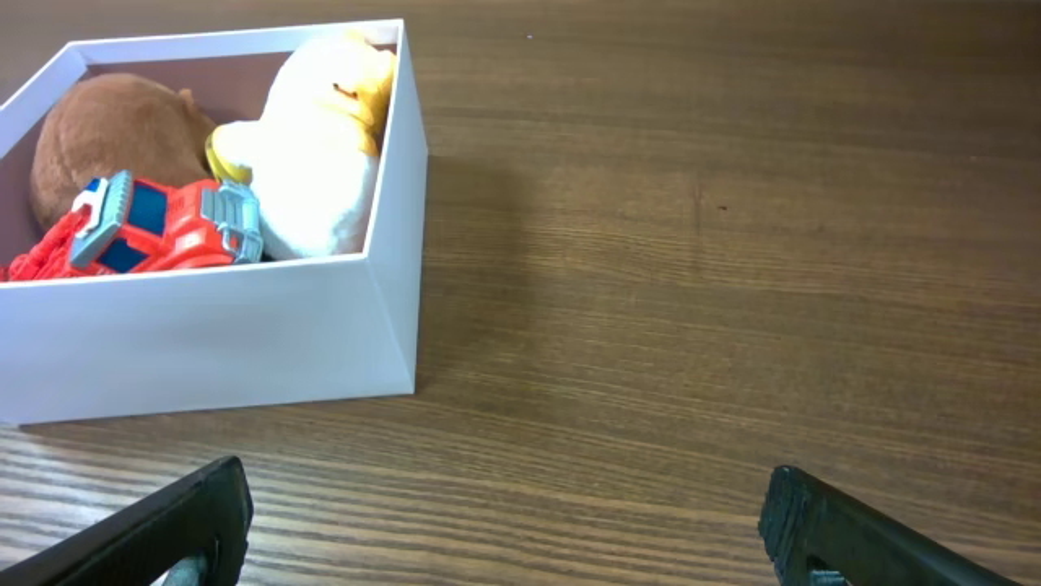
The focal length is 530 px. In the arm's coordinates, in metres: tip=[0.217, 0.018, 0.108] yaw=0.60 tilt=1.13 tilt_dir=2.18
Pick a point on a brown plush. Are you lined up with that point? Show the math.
Brown plush: at (121, 124)
Going straight down, the gripper lands: below the picture
Gap right in the picture ≈ -0.196 m
Gap up in the picture ≈ 0.191 m
Picture right, in the arm's axes = (cos(yaw), sin(yaw)) = (cos(0.60), sin(0.60)) = (0.825, 0.565)
Picture up, in the arm's axes = (-sin(yaw), cos(yaw)) = (-0.565, 0.825)
Move = gap right × picture right + gap up × picture up = -0.196 × (0.825, 0.565) + 0.191 × (-0.565, 0.825) = (-0.270, 0.047) m
New position = tip + move = (0.217, 0.018) + (-0.270, 0.047) = (-0.053, 0.065) m
Distance to move = √((-0.270)² + 0.047²) = 0.274 m
Lined up (within 0.02 m)? 0.274 ≥ 0.02, so no
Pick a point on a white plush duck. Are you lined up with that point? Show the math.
White plush duck: at (301, 153)
Going straight down, the gripper lands: below the picture
Gap right in the picture ≈ -0.104 m
Gap up in the picture ≈ 0.174 m
Picture right, in the arm's axes = (cos(yaw), sin(yaw)) = (cos(0.60), sin(0.60)) = (0.825, 0.565)
Picture up, in the arm's axes = (-sin(yaw), cos(yaw)) = (-0.565, 0.825)
Move = gap right × picture right + gap up × picture up = -0.104 × (0.825, 0.565) + 0.174 × (-0.565, 0.825) = (-0.184, 0.085) m
New position = tip + move = (0.217, 0.018) + (-0.184, 0.085) = (0.033, 0.103) m
Distance to move = √((-0.184)² + 0.085²) = 0.203 m
Lined up (within 0.02 m)? 0.203 ≥ 0.02, so no
